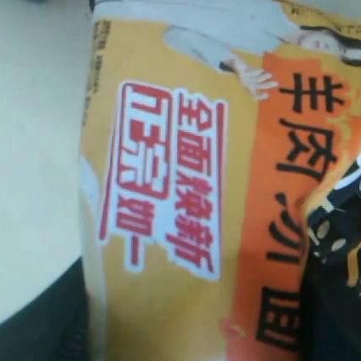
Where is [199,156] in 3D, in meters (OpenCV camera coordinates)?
(0.004, -0.005, 0.084)

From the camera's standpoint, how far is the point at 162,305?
0.082m

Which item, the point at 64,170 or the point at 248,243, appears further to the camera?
the point at 64,170

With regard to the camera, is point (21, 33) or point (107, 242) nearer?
point (107, 242)

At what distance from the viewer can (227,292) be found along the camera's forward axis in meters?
0.081

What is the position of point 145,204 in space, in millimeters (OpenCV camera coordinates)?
(-7, 5, 82)

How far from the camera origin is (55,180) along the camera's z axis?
0.605 feet

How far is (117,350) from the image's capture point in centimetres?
7.1

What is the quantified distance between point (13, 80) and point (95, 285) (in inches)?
4.90

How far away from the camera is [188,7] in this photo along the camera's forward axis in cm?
9.4

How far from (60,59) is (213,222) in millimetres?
124

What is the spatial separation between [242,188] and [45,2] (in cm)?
13.3

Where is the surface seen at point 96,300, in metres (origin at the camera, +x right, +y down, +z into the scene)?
(-0.016, 0.022, 0.081)

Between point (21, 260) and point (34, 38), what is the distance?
95 mm

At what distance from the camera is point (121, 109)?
0.086m

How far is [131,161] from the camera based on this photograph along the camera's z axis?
83 millimetres

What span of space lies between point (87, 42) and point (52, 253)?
0.303 feet

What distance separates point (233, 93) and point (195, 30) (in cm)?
1.7

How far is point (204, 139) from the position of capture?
0.085 meters

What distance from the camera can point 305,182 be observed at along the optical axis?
3.33 inches

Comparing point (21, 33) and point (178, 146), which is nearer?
point (178, 146)
